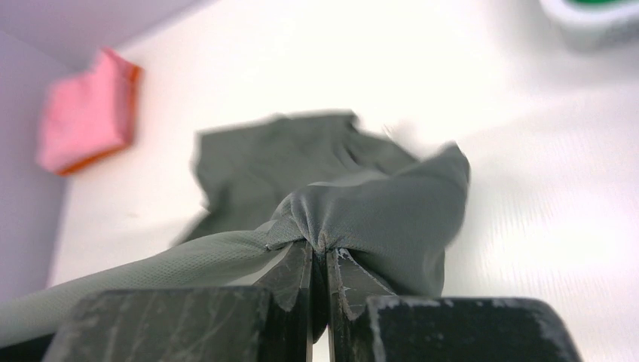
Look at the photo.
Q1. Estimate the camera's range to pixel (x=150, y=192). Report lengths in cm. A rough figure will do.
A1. 59 centimetres from the camera.

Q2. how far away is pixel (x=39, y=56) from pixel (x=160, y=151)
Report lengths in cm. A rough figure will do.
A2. Estimated: 46 centimetres.

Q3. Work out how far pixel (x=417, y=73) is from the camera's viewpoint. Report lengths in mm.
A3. It's 415 millimetres away.

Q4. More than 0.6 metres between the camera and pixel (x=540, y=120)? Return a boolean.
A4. false

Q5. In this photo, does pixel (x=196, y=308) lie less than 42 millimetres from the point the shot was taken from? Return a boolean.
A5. true

